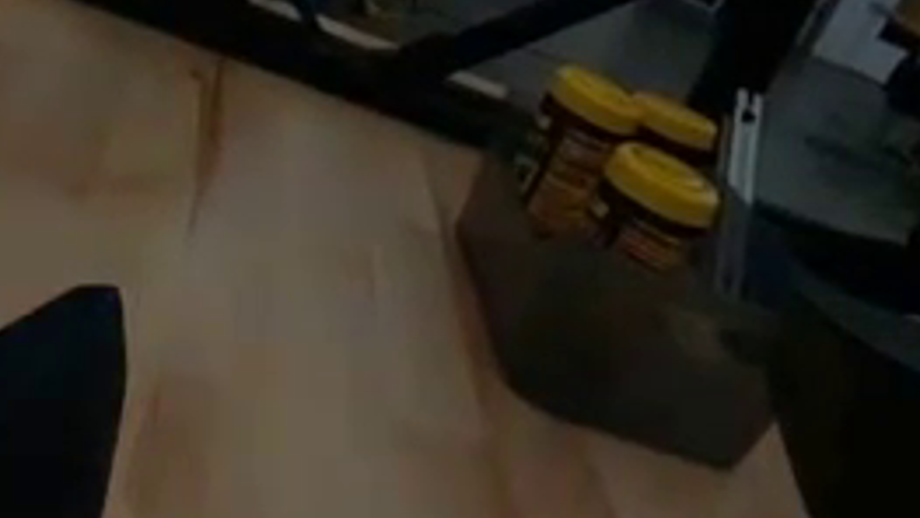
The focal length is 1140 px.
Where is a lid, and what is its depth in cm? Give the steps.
Pixel: (648, 180)
Opposite edges: (610, 158), (714, 210)
Size in pixels = √((714 − 610)² + (210 − 158)²) = 116 px
Real size ≈ 4.8 cm
Distance = focal length × real size ÷ size in pixels = 1140 × 4.8 ÷ 116 = 47.2 cm
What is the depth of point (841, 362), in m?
0.09
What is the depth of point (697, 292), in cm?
48.6
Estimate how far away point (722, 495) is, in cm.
49.7
